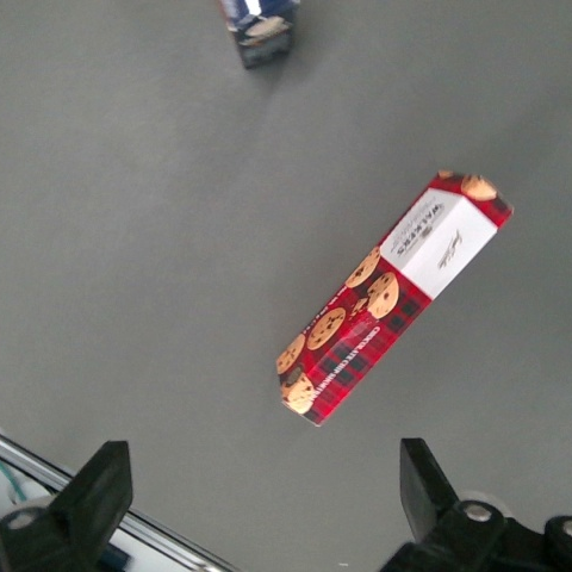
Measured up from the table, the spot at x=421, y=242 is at 8.0 centimeters.
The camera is 43.0 centimeters above the table.
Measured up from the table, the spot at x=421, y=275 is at 8.7 centimeters.
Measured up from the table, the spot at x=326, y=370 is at 8.8 centimeters.
